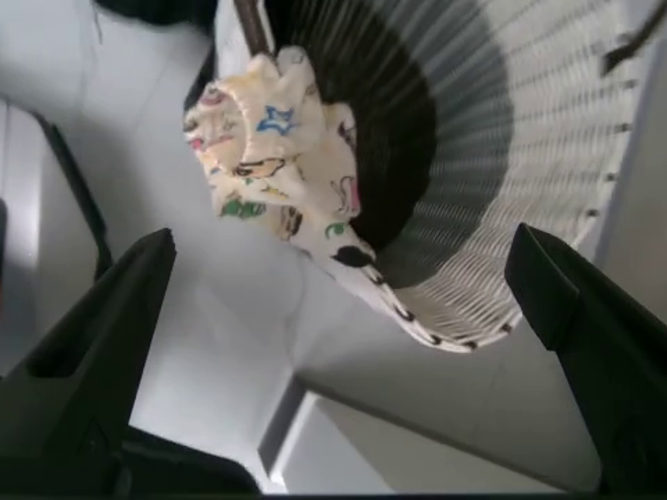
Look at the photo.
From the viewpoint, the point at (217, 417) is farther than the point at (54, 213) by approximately 12.6 inches.
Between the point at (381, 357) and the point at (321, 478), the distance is 13.1 inches.
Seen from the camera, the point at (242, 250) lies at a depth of 30.2 inches.
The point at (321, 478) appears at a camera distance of 22.2 inches.
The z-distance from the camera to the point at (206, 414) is 29.9 inches.
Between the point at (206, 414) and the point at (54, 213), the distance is 17.9 inches.
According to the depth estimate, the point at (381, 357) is 34.2 inches from the camera.
